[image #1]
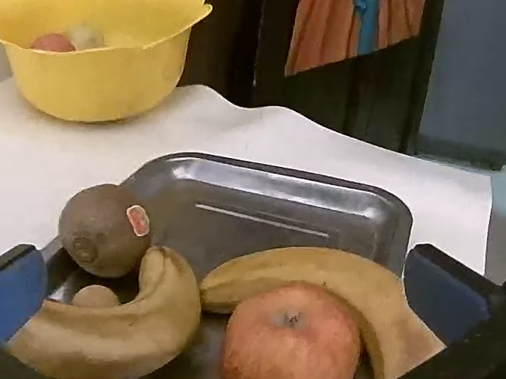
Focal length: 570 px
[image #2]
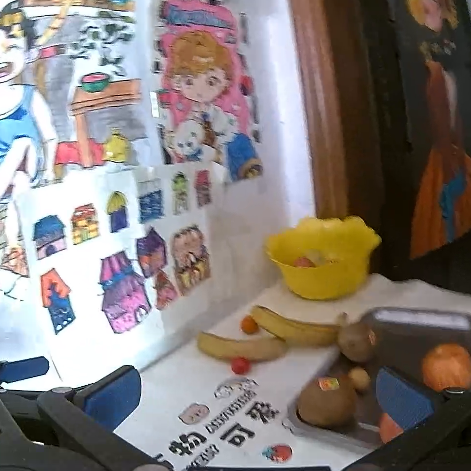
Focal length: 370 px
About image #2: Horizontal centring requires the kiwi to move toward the left.
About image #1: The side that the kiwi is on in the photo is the left.
